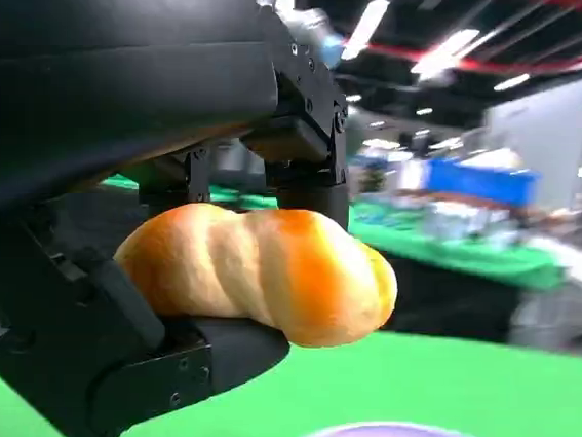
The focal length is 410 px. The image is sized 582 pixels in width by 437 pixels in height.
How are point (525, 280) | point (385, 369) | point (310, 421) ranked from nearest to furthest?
point (310, 421), point (385, 369), point (525, 280)

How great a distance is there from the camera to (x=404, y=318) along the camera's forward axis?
0.88 m

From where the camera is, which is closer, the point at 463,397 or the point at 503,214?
the point at 463,397

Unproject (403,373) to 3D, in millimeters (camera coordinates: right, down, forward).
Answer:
(114, 157, 404)

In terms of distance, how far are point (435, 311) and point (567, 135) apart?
2.625 ft

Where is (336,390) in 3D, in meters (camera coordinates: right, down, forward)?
(0.039, 0.151, 0.350)

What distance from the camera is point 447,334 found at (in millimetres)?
865

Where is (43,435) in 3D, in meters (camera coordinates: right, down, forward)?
(-0.150, 0.132, 0.237)

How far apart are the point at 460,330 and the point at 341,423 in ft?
2.15

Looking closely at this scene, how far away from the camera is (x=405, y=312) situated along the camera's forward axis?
87.6 centimetres

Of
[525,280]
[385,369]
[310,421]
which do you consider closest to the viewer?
[310,421]

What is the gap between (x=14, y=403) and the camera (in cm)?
26.2

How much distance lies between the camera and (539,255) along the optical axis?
33.54 inches

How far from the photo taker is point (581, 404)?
1.259 ft

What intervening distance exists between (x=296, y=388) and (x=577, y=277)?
2.701 ft

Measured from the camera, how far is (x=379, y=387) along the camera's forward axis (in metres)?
0.37

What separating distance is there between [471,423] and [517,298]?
61.0 cm

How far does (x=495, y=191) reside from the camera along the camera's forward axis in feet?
3.11

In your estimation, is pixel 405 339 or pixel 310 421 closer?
pixel 310 421

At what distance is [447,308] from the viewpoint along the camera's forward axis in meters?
0.86

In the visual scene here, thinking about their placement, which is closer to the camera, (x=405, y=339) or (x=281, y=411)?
(x=281, y=411)

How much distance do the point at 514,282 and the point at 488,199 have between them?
0.693ft

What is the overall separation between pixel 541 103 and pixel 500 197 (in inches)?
26.74
